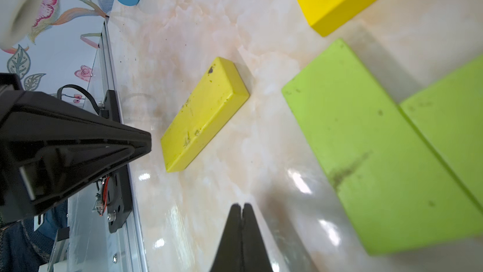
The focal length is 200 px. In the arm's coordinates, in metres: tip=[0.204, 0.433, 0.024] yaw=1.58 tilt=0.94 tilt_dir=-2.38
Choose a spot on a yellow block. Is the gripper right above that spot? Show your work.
Yellow block: pixel (218, 95)
Going straight down, the gripper lands at: (260, 213)
Offset right in the image: about -0.017 m
Offset up in the image: about 0.059 m
Image right, in the arm's axes = (cos(yaw), sin(yaw)) = (cos(1.58), sin(1.58)) = (-0.009, 1.000)
Image up, in the arm's axes = (-sin(yaw), cos(yaw)) = (-1.000, -0.009)
Move = offset right * image right + offset up * image up = -0.017 * (-0.009, 1.000) + 0.059 * (-1.000, -0.009) = (-0.059, -0.018) m
Goal = tip + move = (0.204, 0.433) + (-0.059, -0.018) = (0.145, 0.415) m
Distance to move = sqrt((-0.059)^2 + (-0.018)^2) = 0.062 m
Lined up (within 0.02 m)? 0.062 >= 0.02, so no
